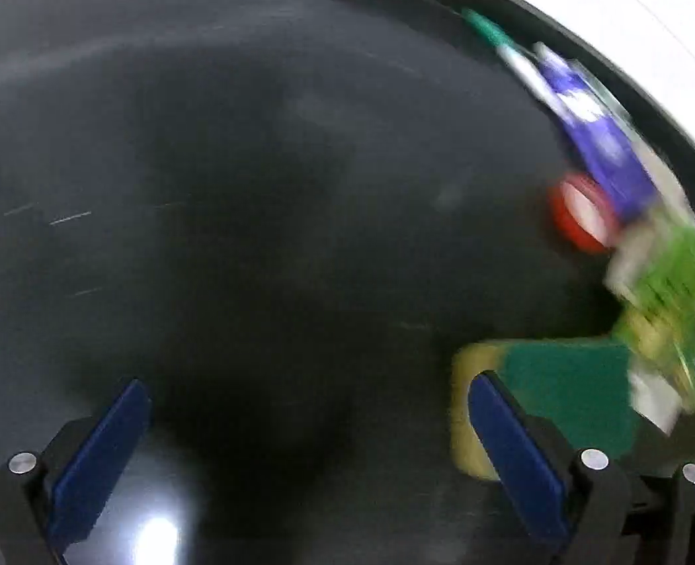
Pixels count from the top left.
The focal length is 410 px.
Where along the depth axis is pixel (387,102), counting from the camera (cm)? 22.0 centimetres or so.
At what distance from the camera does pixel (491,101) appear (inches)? It's roughly 9.9 inches from the lens.
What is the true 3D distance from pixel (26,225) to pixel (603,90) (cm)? That's roughly 42.8 centimetres.
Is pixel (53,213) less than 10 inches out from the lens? Yes
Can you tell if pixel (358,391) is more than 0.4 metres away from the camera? No
